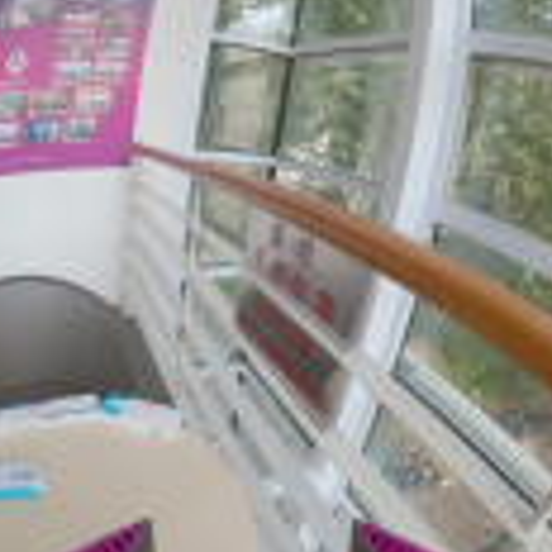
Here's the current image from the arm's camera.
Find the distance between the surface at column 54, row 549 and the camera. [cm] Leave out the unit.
44

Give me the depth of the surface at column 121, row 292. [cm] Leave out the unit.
258

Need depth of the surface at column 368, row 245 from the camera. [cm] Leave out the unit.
54

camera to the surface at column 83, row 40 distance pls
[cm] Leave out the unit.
189

